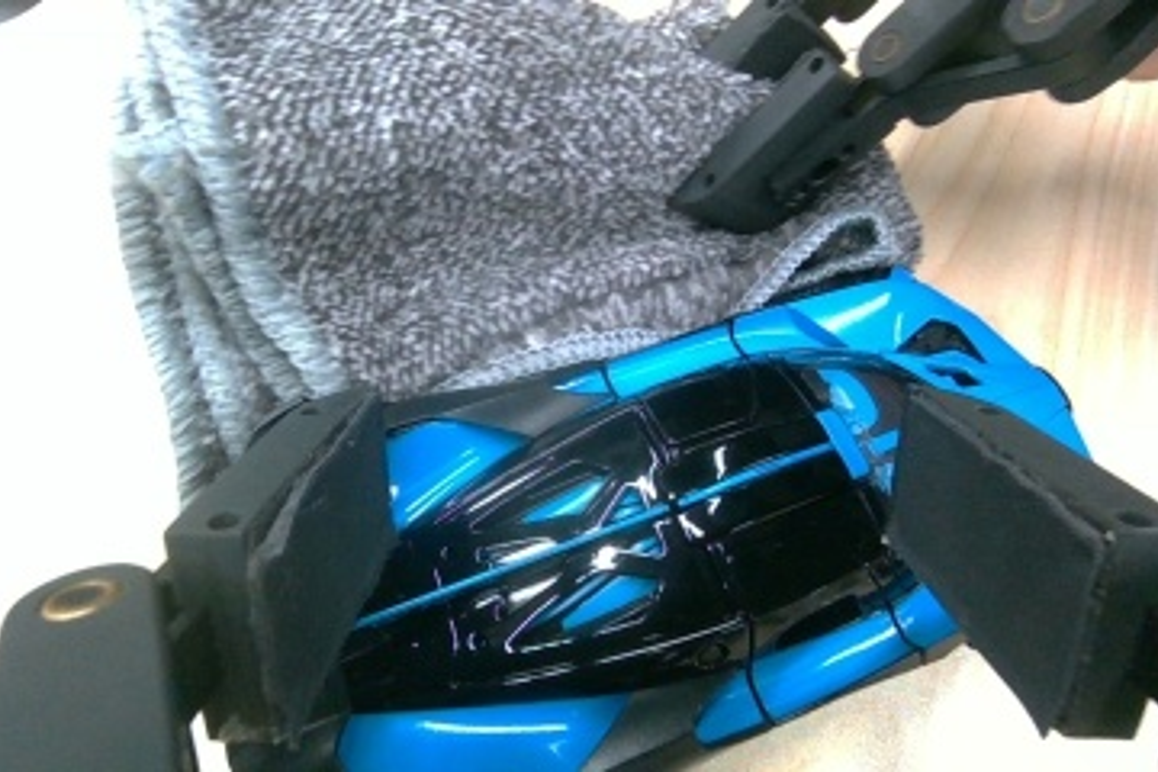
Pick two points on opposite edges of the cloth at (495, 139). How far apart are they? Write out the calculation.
Physical size ≈ 11.2 cm
Edge pixels: (128, 258), (719, 67)
Apparent size = √((719 − 128)² + (258 − 67)²) = 621 px
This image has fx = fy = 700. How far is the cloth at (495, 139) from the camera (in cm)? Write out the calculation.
Depth = focal length × physical size / apparent size = 700 × 11.2 / 621 = 12.6 cm
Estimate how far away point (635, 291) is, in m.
0.14
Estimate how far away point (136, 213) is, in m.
0.11
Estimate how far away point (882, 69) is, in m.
0.12
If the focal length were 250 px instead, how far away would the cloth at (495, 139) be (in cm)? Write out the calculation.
Depth = focal length × physical size / apparent size = 250 × 11.2 / 621 = 4.5 cm
